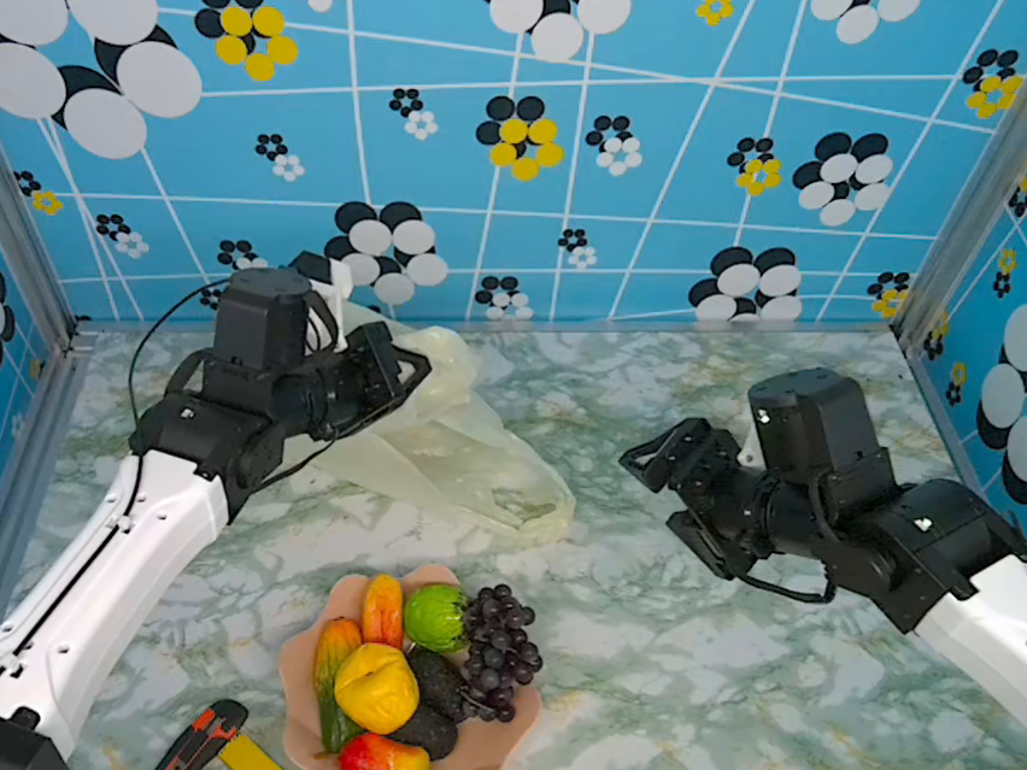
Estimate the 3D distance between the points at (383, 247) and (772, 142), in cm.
49.6
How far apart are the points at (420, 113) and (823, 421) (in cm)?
65.3
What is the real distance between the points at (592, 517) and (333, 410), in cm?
47.0
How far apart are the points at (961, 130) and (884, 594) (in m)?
0.745
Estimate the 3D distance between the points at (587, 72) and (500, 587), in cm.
57.3
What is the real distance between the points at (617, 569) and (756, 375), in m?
0.359
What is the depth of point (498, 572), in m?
0.994
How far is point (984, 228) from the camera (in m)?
1.096
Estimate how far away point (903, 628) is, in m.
0.521
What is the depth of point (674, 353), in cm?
120.2
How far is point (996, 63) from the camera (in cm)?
96.7
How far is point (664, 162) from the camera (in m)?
1.080
